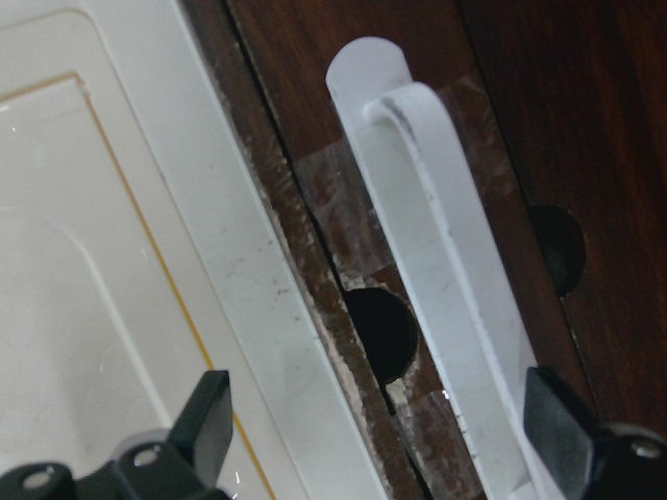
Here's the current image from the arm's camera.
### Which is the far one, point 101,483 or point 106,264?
Point 106,264

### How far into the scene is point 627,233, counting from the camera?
19.9 cm

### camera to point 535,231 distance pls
19.0 cm

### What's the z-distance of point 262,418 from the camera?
17.8 cm

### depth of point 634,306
20.2 cm

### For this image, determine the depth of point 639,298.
20.3 cm

